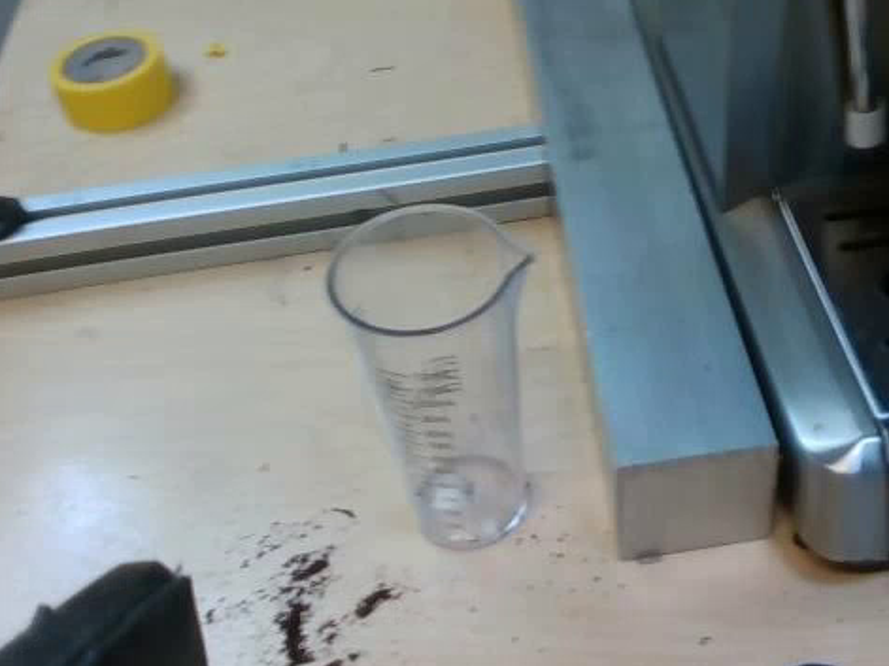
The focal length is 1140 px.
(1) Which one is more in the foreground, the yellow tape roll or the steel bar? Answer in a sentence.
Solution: The nearer one is the steel bar.
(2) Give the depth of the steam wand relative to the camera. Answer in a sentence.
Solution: The steam wand sits about 37.1 cm away.
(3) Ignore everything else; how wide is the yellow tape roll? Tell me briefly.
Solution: 5.7 cm or so.
